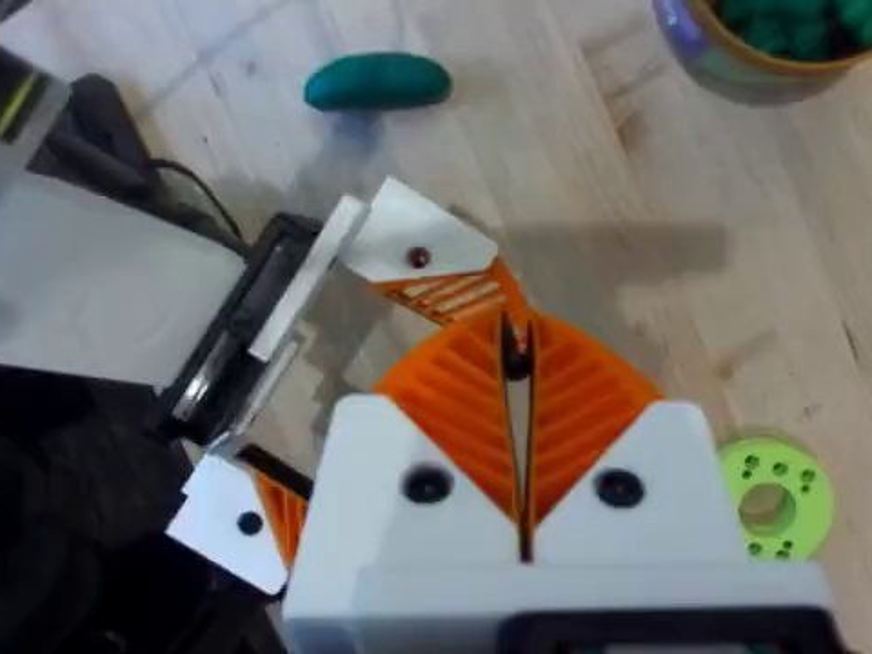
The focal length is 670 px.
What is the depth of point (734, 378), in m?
0.448
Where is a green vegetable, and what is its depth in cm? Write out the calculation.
Position in the image: (382, 80)
Opposite edges: (307, 81), (451, 81)
Apparent span = 451 - 307 = 144 px
True span ≈ 8.9 cm
Distance = focal length · true span / apparent span = 670 · 8.9 / 144 = 41.4 cm
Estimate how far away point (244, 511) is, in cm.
27.4
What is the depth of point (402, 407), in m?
0.165
